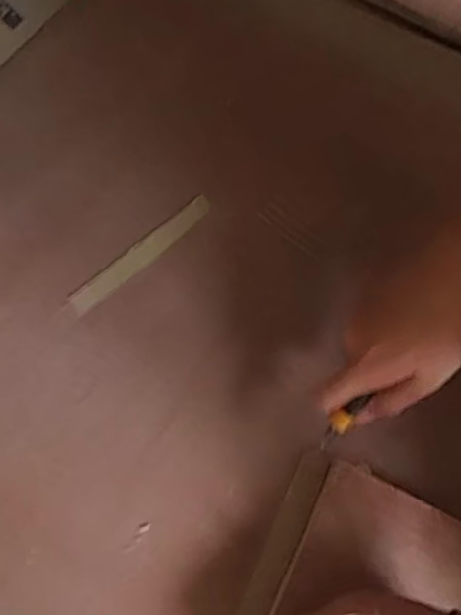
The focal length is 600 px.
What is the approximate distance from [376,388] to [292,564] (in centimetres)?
14.9

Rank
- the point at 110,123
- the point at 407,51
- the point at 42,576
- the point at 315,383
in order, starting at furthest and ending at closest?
1. the point at 407,51
2. the point at 110,123
3. the point at 315,383
4. the point at 42,576

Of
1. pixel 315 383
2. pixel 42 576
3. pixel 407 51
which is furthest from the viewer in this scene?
pixel 407 51

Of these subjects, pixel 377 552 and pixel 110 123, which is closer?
pixel 377 552

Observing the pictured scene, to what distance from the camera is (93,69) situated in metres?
0.593

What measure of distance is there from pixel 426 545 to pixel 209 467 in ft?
0.550

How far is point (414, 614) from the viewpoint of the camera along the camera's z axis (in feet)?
1.213

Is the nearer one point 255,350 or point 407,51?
point 255,350

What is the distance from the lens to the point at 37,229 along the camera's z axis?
521 millimetres

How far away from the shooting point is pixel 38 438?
1.521 feet

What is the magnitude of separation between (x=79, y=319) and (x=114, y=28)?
0.325 metres

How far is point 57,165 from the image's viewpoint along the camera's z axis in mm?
540

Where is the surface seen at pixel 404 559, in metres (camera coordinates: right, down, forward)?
(0.125, 0.182, 0.436)

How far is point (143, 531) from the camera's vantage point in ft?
1.468

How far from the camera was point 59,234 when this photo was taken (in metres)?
0.523

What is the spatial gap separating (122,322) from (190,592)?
0.705ft

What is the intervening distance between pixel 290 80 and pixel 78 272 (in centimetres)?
31.7

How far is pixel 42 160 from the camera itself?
0.539m

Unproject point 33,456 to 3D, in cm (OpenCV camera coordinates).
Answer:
(-15.3, 11.5, 45.9)

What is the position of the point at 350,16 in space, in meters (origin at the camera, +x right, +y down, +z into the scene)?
(0.133, -0.322, 0.661)

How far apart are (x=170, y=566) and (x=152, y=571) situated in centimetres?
1.3

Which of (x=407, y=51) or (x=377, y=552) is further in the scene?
(x=407, y=51)

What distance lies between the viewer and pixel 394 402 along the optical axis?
1.323 feet
